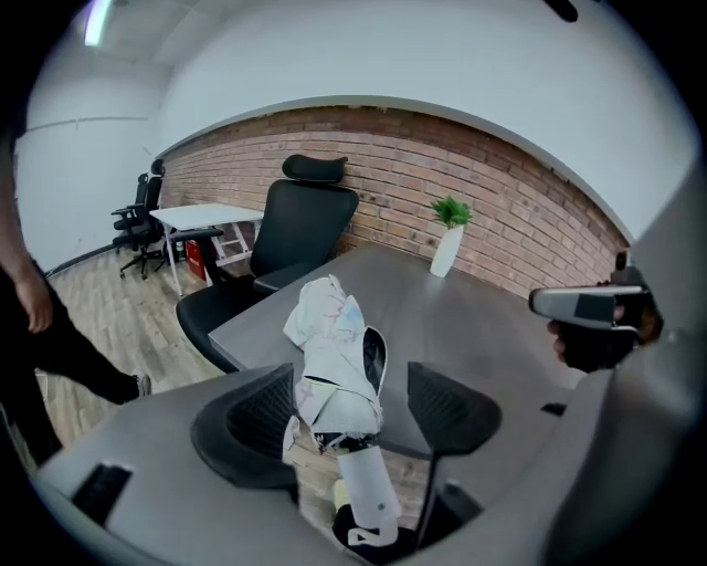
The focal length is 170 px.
For my depth test, please say which of pixel x=471, y=223 and the plant is the farther object. Pixel x=471, y=223
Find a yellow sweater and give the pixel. Not in frame
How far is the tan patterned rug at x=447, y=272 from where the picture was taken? Not in view
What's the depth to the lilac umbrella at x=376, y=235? No lilac umbrella in this image
how far away is pixel x=452, y=206 from pixel x=417, y=261 28.6cm
Locate a black office chair with one point. x=301, y=220
